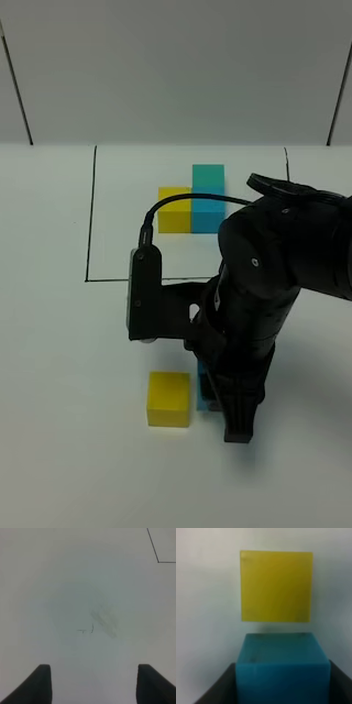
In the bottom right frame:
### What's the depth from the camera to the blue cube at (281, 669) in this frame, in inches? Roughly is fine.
The blue cube at (281, 669) sits about 4 in away.

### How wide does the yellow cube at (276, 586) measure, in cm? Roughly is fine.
I'd say 4 cm.

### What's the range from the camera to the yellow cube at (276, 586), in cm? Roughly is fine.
13 cm.

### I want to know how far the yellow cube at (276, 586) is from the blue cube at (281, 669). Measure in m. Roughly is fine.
Looks like 0.05 m.

